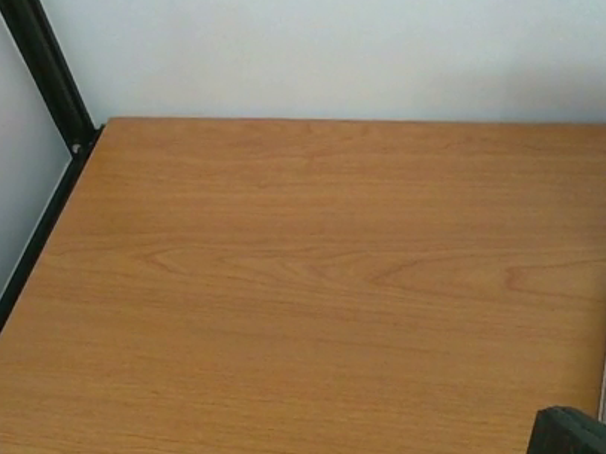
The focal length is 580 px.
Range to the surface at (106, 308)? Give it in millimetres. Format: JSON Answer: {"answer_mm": 486}
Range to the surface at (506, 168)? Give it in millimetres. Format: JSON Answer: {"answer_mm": 570}
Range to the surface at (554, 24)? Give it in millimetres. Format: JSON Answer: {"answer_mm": 532}
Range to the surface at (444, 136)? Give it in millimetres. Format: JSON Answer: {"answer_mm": 607}
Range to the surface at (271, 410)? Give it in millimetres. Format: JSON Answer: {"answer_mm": 422}
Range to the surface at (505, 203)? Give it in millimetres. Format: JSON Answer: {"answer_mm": 541}
